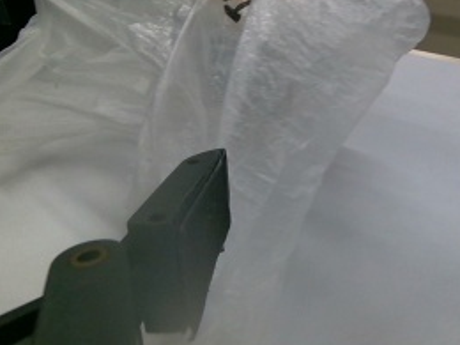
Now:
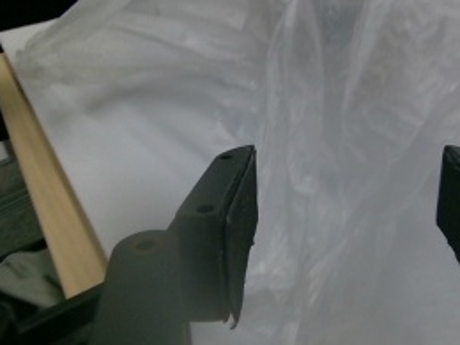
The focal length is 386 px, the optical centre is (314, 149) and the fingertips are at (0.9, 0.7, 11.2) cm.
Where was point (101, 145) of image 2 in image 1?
[6, 220]
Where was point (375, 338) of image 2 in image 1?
out of view
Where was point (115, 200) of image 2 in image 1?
[14, 280]
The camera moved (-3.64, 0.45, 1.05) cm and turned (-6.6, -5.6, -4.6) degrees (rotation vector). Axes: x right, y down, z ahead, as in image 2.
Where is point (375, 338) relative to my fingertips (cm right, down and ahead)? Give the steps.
Match in image 1: out of view, so can't triangulate
Depth by eye ≈ 16.9 cm
Right of the camera = (x - centre x) × depth / focal length = (375 - 314) × 16.9 / 386 = 2.7 cm
Down from the camera = (y - centre y) × depth / focal length = (338 - 149) × 16.9 / 386 = 8.3 cm
From the fingertips = (right, down, depth) - fingertips = (2.7, 8.3, 16.9) - (0.9, 0.7, 11.2) = (1.8, 7.6, 5.7) cm
Would closing now pinch that exact spot? no
